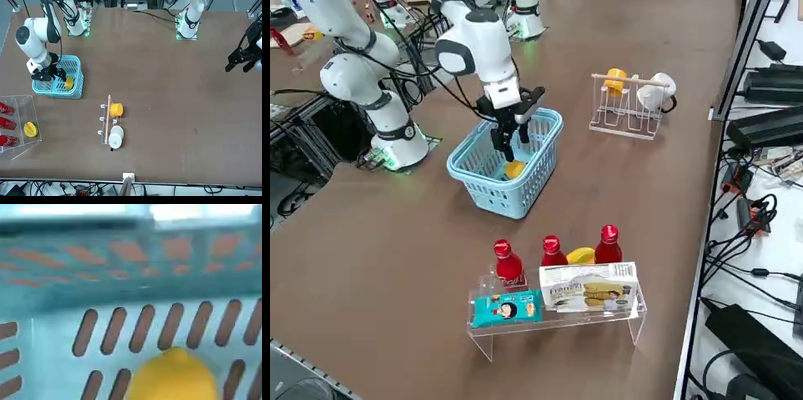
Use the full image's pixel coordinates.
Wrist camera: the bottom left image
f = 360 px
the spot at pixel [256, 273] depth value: 24.5 centimetres
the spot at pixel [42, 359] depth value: 28.7 centimetres
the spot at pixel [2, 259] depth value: 15.4 centimetres
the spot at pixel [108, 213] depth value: 10.0 centimetres
